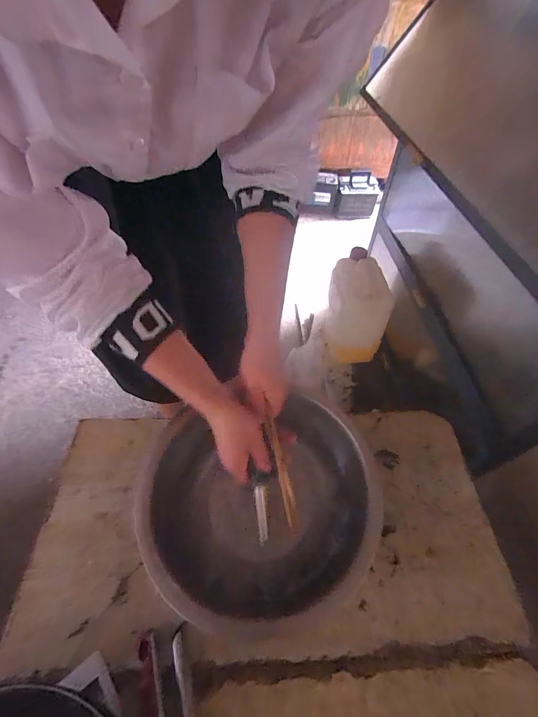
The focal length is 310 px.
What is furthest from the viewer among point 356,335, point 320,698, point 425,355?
point 356,335

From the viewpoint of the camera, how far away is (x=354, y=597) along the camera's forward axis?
0.43 meters

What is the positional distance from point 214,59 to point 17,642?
0.65 meters

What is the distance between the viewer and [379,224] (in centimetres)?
116.4

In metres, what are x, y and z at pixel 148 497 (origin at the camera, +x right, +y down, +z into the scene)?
(-0.158, 0.184, 0.419)

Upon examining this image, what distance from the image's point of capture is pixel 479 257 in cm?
99.5

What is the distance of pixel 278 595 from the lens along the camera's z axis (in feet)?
1.34

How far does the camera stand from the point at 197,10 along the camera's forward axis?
7.24 inches

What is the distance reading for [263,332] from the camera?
0.40 m

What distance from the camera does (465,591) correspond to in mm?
429

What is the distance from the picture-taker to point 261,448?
0.40 metres

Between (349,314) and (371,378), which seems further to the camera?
(371,378)

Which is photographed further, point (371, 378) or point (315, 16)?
point (371, 378)

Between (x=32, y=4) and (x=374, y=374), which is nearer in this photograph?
(x=32, y=4)

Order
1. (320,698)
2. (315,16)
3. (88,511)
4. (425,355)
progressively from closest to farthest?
(315,16) < (320,698) < (88,511) < (425,355)

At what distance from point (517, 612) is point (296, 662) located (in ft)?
0.99

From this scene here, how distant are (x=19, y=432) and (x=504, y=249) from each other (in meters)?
1.41

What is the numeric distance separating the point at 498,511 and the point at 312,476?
0.39m

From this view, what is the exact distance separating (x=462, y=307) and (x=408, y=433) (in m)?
0.68

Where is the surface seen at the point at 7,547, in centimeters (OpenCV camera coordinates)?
(-74.6, 54.0, 91.3)

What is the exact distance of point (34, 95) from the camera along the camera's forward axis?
0.579 feet

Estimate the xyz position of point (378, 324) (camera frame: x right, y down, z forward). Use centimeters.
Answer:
(38.5, -11.8, 108.0)

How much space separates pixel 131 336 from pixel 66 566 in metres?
0.36
